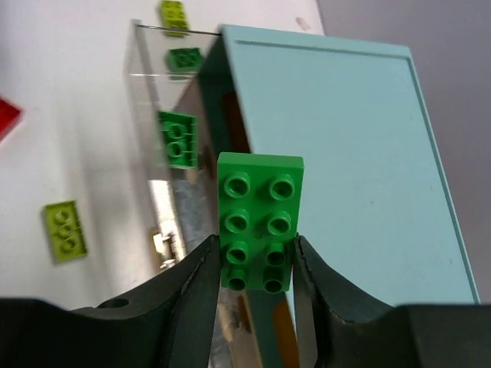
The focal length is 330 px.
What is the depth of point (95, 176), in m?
0.408
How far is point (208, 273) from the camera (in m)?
0.115
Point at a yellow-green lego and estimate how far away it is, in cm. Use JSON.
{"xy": [172, 10], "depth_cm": 48.1}
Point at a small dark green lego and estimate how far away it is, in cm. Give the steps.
Location: (259, 184)
Edges: (220, 220), (296, 225)
Size in pixels = √((296 − 220)² + (225 − 220)²) = 76 px
True size ≈ 3.0 cm
Distance = focal length × true size / size in pixels = 330 × 3.0 / 76 = 13.0 cm
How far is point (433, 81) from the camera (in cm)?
49.5
